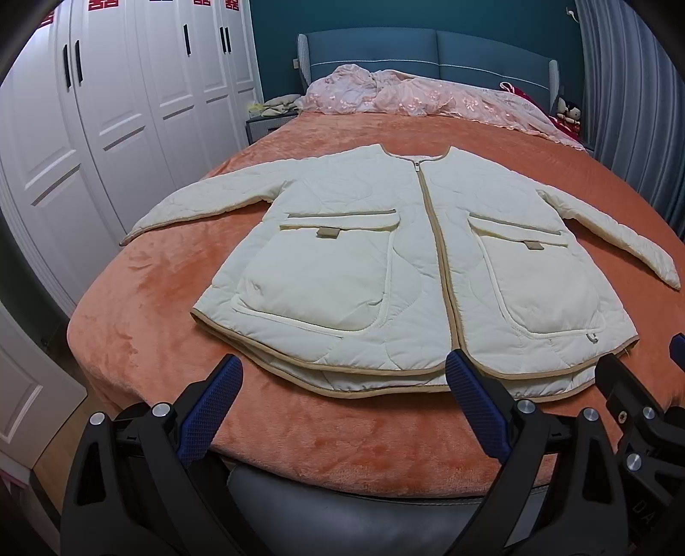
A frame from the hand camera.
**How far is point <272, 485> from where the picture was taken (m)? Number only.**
0.165

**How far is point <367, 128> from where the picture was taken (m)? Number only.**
0.916

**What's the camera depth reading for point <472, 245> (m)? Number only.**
0.296

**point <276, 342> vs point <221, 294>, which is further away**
point <221, 294>

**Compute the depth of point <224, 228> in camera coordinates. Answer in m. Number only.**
0.412

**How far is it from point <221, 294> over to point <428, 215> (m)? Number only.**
0.292

